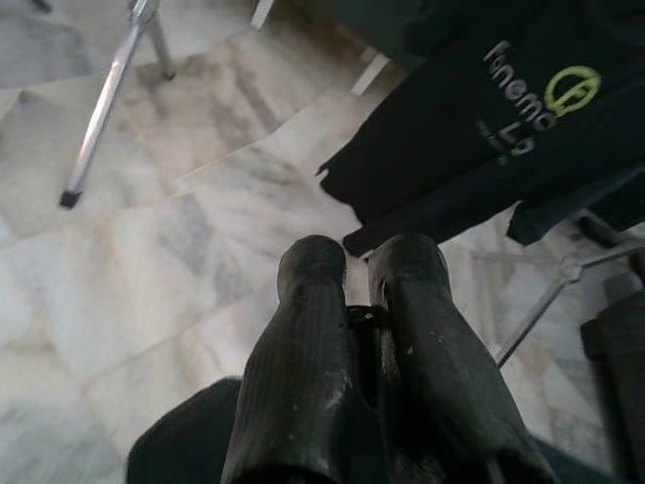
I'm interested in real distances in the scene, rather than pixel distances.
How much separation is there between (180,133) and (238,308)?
414 millimetres

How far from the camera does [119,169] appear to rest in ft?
2.594

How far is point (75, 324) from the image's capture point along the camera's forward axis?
2.093ft

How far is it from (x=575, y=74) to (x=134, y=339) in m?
0.770

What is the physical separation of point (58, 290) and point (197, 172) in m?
0.358

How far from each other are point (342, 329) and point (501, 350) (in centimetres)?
115.9

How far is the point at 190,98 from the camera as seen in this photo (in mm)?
954

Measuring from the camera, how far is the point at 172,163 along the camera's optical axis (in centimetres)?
85.3

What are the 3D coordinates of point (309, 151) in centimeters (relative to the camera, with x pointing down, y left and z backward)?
(-25.5, 3.6, -110.3)

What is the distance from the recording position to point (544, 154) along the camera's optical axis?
570 mm

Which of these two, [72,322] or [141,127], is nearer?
[72,322]

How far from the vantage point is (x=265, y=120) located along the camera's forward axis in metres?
1.063

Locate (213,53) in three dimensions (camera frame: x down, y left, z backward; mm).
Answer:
(-510, 293, -1067)

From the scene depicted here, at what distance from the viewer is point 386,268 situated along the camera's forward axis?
0.293 ft

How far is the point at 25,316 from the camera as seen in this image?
607mm

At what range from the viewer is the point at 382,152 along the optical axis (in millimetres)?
803

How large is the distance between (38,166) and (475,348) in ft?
2.834

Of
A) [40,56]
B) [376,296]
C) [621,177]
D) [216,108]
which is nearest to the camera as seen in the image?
[376,296]

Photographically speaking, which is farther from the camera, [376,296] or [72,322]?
[72,322]

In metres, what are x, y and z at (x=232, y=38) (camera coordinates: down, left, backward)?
(-0.588, 0.259, -1.141)

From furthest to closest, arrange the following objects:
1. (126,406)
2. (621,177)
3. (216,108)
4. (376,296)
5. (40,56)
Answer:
1. (216,108)
2. (40,56)
3. (126,406)
4. (621,177)
5. (376,296)

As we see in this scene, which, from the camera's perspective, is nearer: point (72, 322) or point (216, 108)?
point (72, 322)

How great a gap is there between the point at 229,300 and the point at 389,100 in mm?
503
